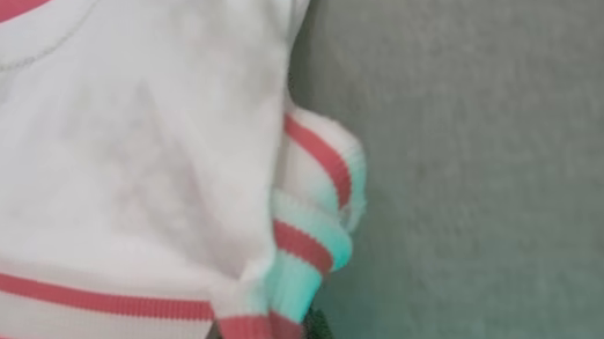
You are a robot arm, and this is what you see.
the white sleeve near (75, 149) depth from viewpoint (cm)	13.5
far object point (529, 260) vs point (15, 102)	point (15, 102)
point (352, 297) depth (from camera) (cm)	13.3
closest to lens, point (583, 162) or point (126, 323)	point (126, 323)
distance from camera to point (492, 337) (cm)	12.3
point (583, 162)–the white sleeve near (75, 149) distance (cm)	11.8
point (571, 157) depth value (cm)	13.9
